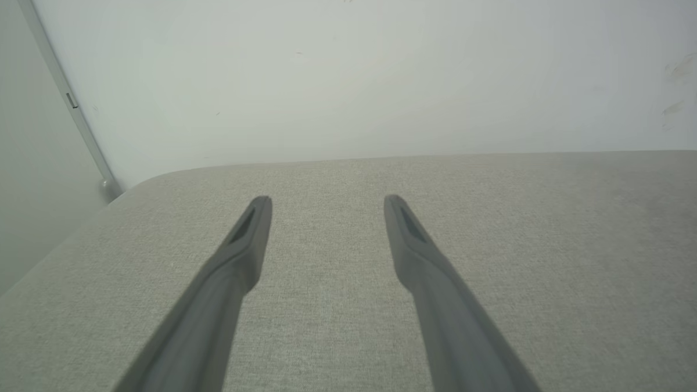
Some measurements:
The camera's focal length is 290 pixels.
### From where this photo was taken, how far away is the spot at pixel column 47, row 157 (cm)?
56.8cm.

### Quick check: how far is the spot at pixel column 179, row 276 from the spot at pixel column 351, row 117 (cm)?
48.8cm.

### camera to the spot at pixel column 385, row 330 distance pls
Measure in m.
0.217m.

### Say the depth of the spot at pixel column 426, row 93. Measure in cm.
61.6cm.

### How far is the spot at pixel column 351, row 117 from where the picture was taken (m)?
0.645m.

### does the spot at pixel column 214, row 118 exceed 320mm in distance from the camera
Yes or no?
Yes.

